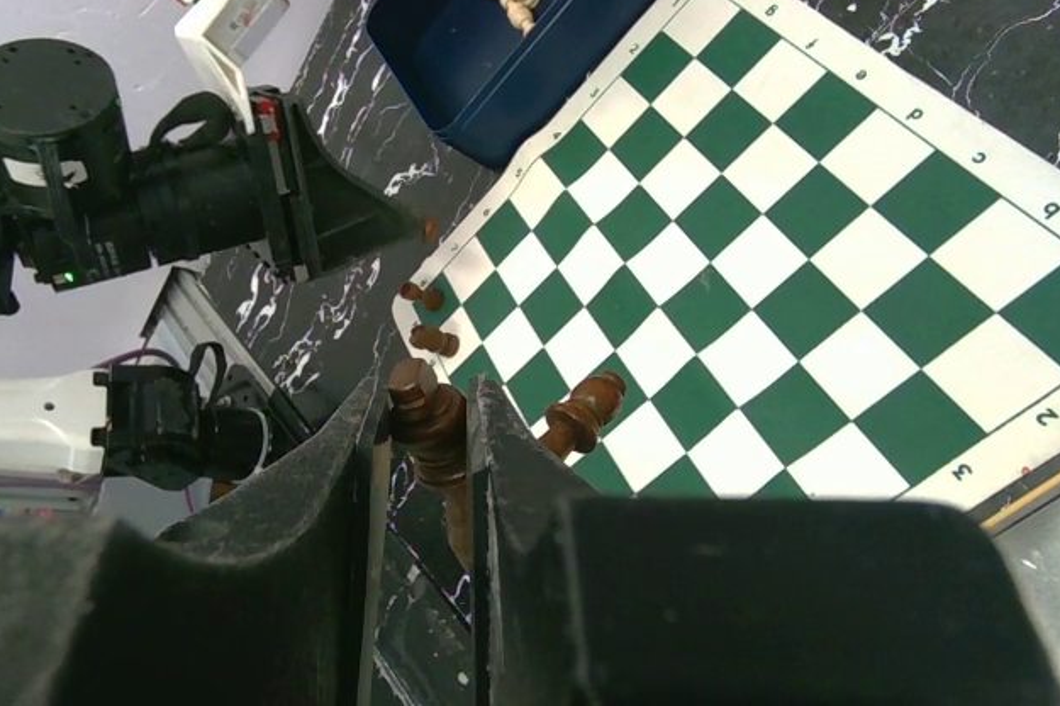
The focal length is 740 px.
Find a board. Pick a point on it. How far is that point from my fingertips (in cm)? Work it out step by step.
Where the fingertips would meet: at (428, 393), depth ~ 14.9 cm
Board: at (877, 311), depth ~ 33.8 cm
Ahead = object depth - fingertip depth = 33.8 - 14.9 = 18.9 cm
Right of the fingertips ~ 19.7 cm
Down from the fingertips ~ -1.5 cm
Total distance = sqrt(ahead**2 + right**2 + down**2) = sqrt(18.9**2 + 19.7**2 + (-1.5)**2) = 27.3 cm
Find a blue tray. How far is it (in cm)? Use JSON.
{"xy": [518, 73], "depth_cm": 47.7}
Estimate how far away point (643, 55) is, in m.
0.47
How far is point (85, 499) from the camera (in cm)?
83.1
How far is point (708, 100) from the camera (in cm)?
42.9
